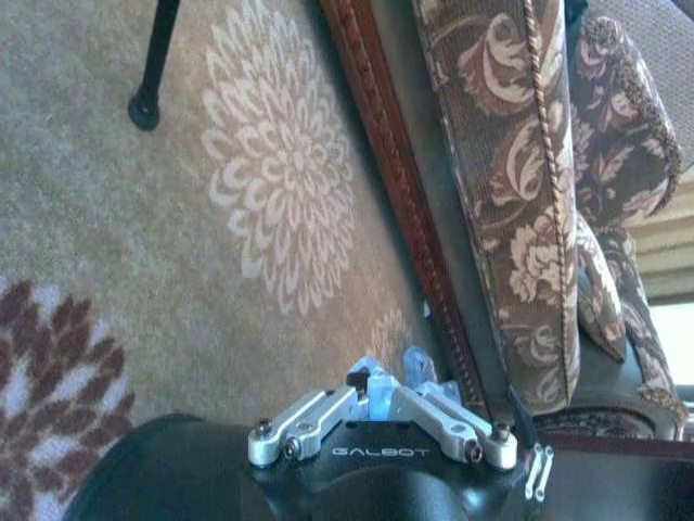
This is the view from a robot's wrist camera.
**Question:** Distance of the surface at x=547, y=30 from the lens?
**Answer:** 57.3 cm.

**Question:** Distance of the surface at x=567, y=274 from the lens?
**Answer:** 83.7 cm.

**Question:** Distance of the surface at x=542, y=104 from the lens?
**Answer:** 62.0 cm.

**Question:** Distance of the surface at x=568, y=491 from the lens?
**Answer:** 62.0 cm.

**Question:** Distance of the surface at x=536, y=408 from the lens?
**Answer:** 110.4 cm.

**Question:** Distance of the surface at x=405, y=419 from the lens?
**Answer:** 16.0 cm.

